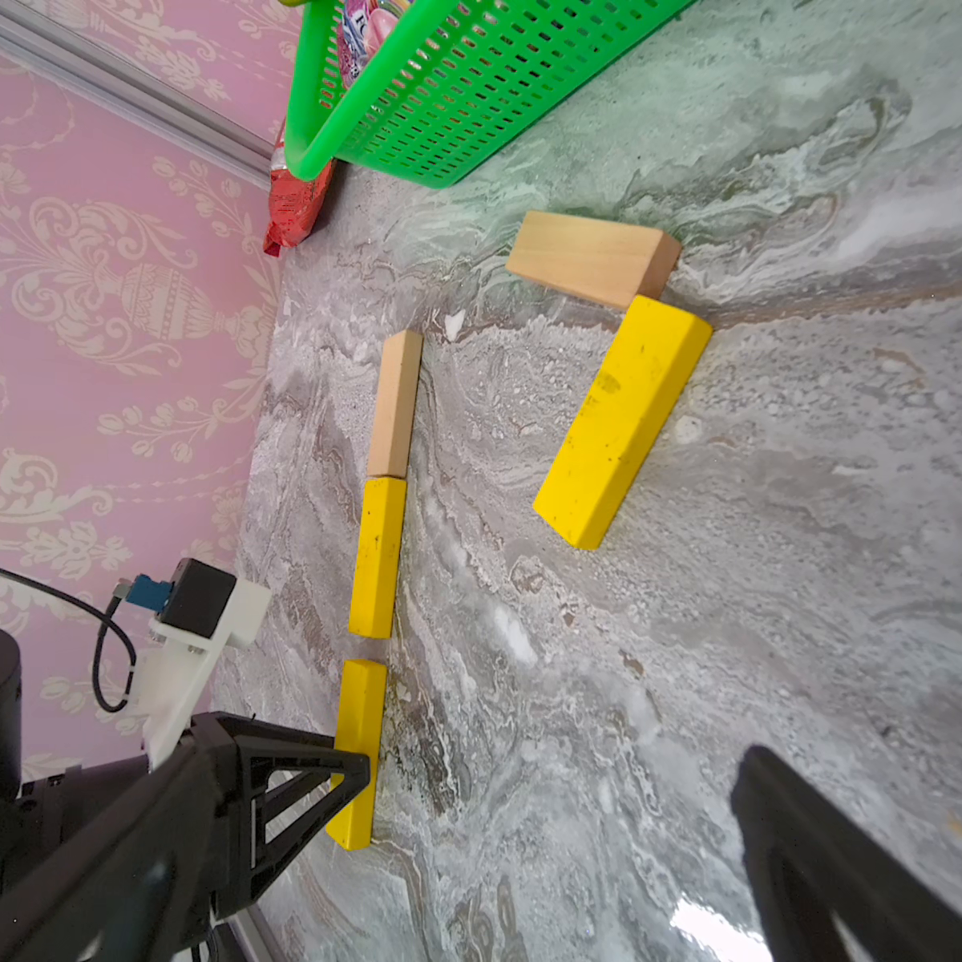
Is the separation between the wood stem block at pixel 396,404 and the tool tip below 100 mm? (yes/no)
No
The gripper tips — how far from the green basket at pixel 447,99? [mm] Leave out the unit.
288
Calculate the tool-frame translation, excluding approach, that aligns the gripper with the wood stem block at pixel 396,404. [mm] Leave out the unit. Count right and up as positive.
[-47, -30]
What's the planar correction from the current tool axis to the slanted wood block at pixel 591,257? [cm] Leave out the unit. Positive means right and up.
[+5.2, +6.1]
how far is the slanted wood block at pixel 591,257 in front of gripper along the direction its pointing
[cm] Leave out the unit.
18.3
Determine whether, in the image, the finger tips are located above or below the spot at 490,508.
Below
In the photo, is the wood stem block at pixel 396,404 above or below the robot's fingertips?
Above
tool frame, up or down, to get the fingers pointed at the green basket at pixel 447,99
up
